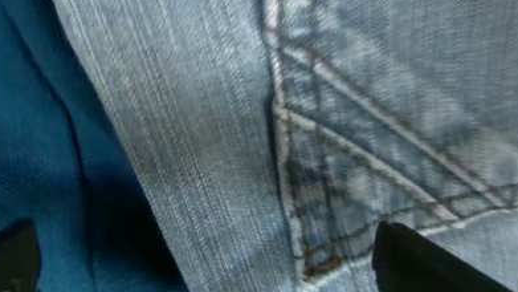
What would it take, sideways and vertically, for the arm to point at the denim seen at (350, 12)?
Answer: right 26 millimeters, up 49 millimeters
